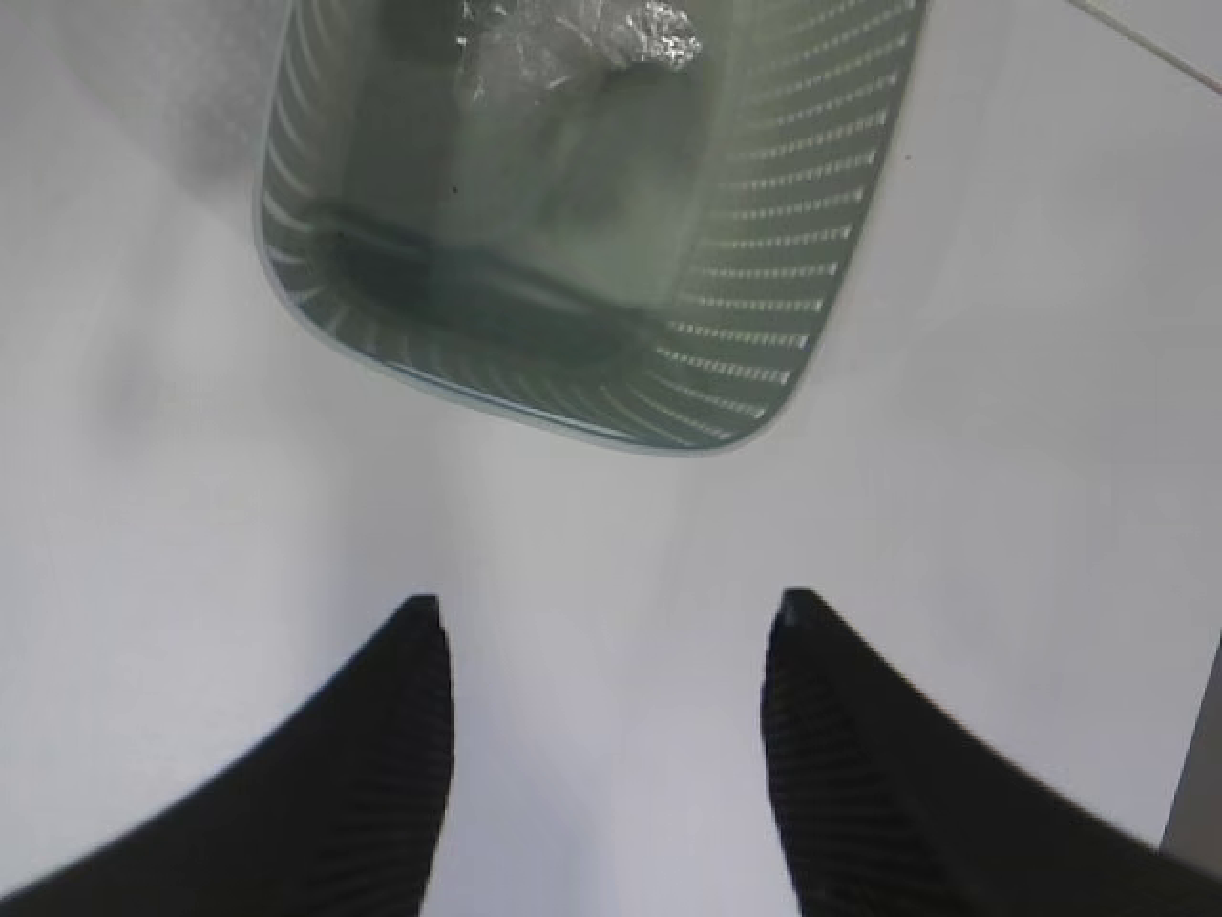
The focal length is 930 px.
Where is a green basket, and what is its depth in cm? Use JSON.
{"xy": [802, 230], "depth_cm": 28.7}
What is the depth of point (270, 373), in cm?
30.0
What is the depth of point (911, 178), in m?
0.369
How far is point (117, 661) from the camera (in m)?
0.292
